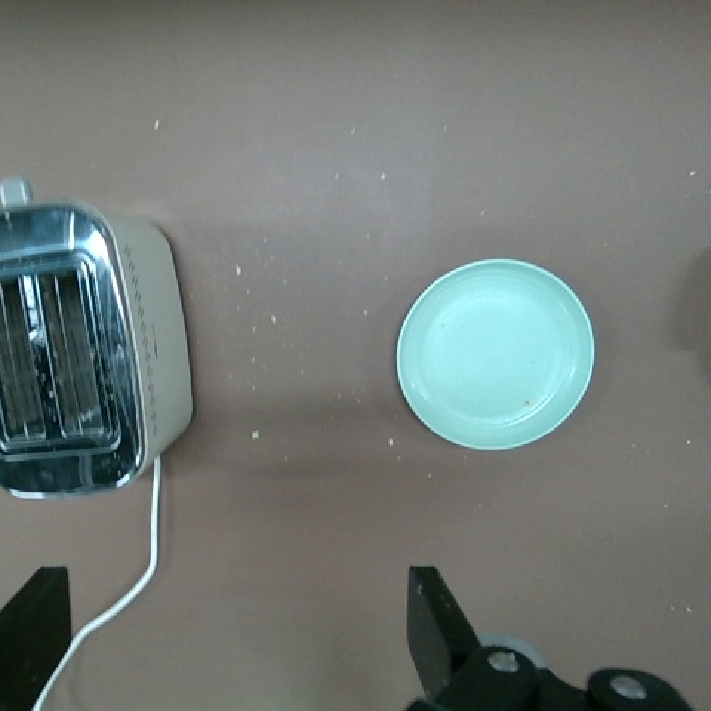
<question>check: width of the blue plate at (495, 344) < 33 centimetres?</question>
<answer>Yes.</answer>
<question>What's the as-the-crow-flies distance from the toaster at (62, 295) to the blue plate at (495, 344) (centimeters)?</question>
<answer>43.3 centimetres.</answer>
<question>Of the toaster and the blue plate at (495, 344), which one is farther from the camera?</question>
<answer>The blue plate.</answer>
